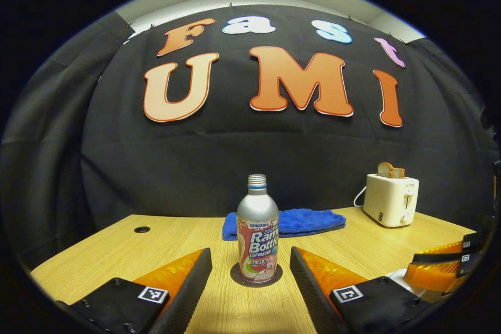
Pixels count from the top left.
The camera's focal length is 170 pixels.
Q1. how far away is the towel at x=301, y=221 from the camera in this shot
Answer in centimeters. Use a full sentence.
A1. The towel at x=301, y=221 appears at a camera distance of 45.1 cm.

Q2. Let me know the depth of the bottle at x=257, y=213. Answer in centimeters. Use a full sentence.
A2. The distance from the camera to the bottle at x=257, y=213 is 20.9 cm.

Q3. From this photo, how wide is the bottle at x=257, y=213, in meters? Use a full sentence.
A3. Measured across, the bottle at x=257, y=213 comes to 0.057 m.

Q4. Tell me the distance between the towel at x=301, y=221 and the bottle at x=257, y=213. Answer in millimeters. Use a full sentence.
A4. Measured in 3D, the distance from the towel at x=301, y=221 to the bottle at x=257, y=213 is 295 mm.

